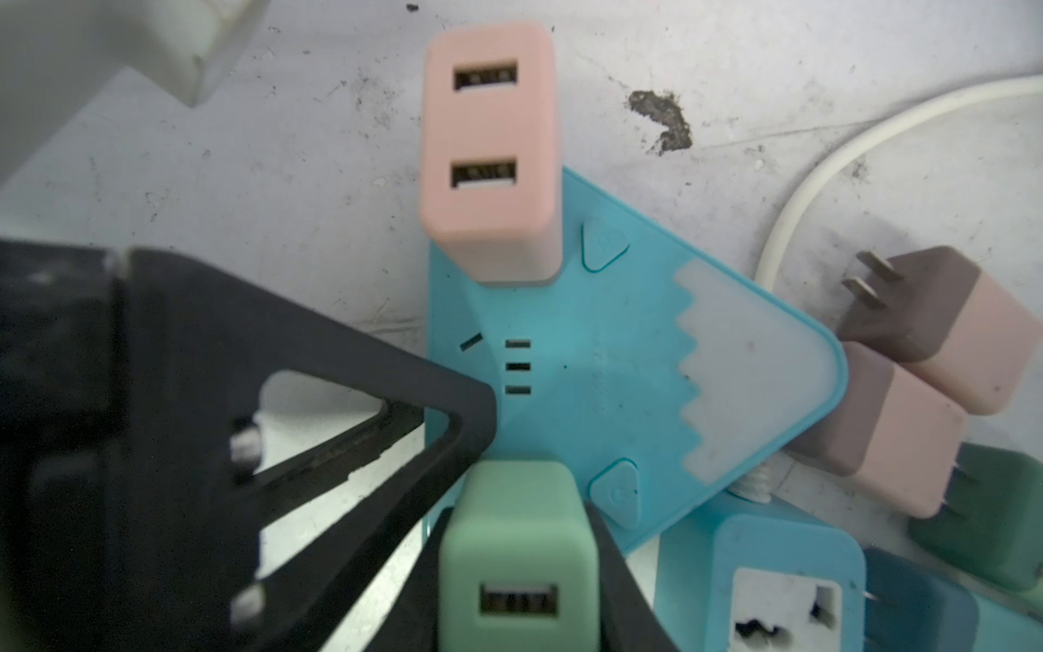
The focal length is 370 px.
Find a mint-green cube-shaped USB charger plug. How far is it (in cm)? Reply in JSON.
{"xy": [519, 558], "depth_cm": 5.9}
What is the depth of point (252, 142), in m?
0.147
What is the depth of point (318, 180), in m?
0.147
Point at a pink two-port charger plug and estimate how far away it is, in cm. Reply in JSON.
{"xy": [488, 152], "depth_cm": 6.6}
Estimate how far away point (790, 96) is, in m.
0.162
